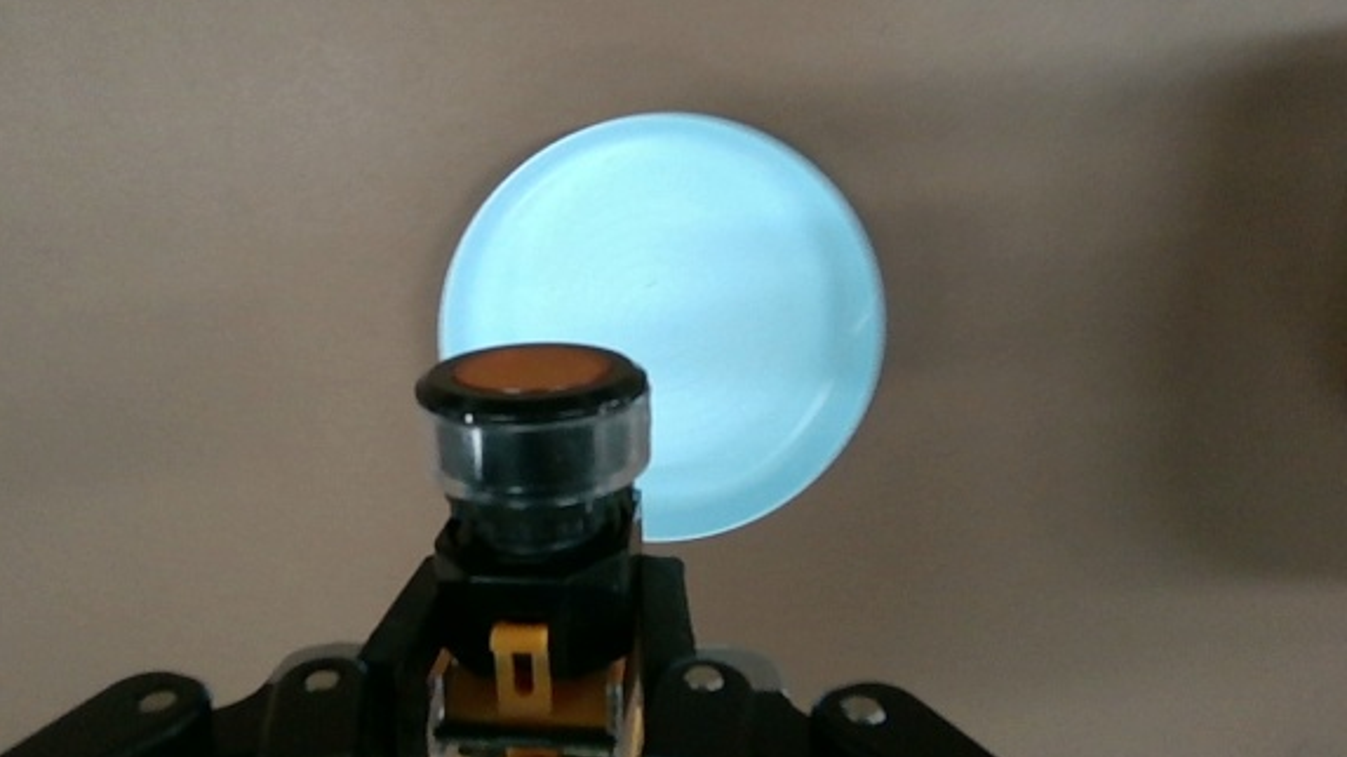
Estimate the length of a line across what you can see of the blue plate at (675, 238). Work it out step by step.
True size ≈ 18.4 cm
Opposite edges: (523, 166), (840, 450)
Size in pixels = sqrt((840 - 523)^2 + (450 - 166)^2) = 426 px
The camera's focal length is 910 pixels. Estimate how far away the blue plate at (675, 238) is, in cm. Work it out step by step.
Distance = focal length * true size / size in pixels = 910 * 18.4 / 426 = 39.3 cm
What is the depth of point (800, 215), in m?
0.383
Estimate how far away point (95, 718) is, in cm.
10.7
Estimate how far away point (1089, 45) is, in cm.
37.9
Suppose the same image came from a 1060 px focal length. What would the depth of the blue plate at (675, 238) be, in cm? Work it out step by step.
Distance = focal length * true size / size in pixels = 1060 * 18.4 / 426 = 45.8 cm
